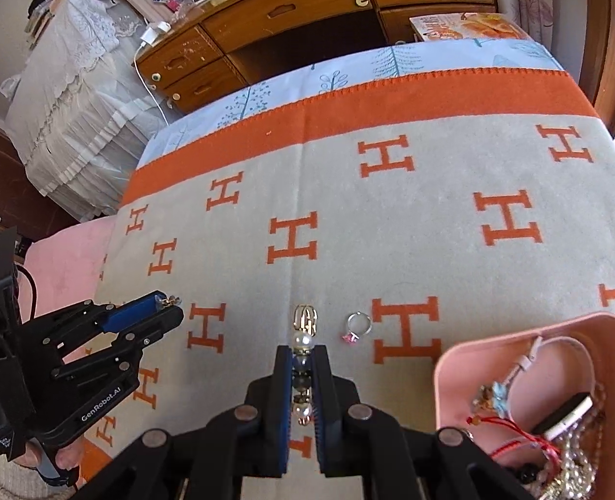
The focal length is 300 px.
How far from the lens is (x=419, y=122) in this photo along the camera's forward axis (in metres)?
0.245

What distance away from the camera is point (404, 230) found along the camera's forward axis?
21.2cm

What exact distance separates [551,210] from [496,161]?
60mm

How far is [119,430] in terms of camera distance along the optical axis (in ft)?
0.827

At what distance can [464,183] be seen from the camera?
205mm

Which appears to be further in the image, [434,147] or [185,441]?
[434,147]

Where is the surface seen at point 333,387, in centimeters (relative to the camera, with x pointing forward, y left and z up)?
(8.5, -0.8, -4.2)

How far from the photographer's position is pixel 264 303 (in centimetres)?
23.7

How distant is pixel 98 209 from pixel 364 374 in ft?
7.010

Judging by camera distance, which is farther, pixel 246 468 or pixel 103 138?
pixel 103 138

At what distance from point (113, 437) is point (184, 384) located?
162 mm

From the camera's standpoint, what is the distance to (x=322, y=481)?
16.0cm

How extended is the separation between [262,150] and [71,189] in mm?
1853

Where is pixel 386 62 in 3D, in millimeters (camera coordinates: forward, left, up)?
(304, -98, 234)

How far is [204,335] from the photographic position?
250 millimetres

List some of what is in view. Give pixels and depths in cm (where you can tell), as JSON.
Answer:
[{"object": "pearl earring", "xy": [303, 370], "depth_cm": 11.2}, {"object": "blanket", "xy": [420, 215], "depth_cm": 21.1}, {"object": "bright metal ring", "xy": [358, 325]}, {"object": "pink box", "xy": [614, 331]}]

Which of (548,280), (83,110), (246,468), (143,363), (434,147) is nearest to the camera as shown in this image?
(246,468)

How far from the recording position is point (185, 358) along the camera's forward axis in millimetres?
249
